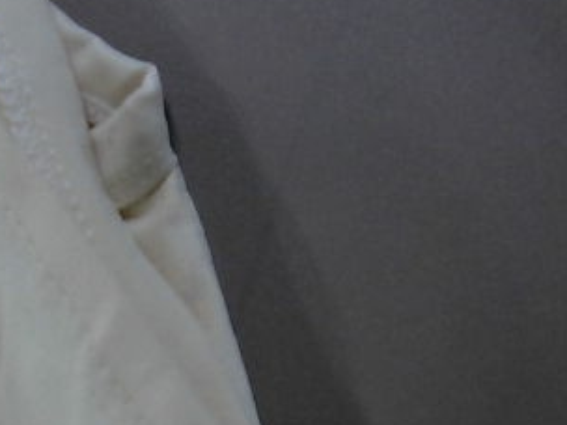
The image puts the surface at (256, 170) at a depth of 7 inches.
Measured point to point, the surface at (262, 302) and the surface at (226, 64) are 2 inches apart.
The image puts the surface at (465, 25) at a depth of 7 inches.
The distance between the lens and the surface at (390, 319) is 7 inches.
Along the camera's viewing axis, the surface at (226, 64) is 7 inches out.
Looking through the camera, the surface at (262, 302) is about 7 inches away.
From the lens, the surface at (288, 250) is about 7 inches away.
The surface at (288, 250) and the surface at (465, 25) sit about 2 inches from each other.
